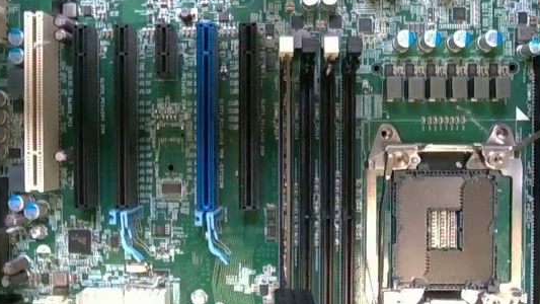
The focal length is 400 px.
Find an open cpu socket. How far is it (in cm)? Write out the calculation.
Location: (442, 228)
Edge pixels: (366, 232), (521, 232)
Span in the image = 521 - 366 = 155 px
Real span ≈ 7.7 cm
Depth = focal length × real span / span in the image = 400 × 7.7 / 155 = 19.9 cm
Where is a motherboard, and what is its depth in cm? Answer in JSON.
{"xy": [172, 156], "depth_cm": 20.2}
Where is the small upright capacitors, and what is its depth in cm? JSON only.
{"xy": [430, 39], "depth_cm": 18.8}
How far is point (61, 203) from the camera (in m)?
0.204
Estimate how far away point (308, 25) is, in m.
0.199
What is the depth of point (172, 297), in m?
0.203
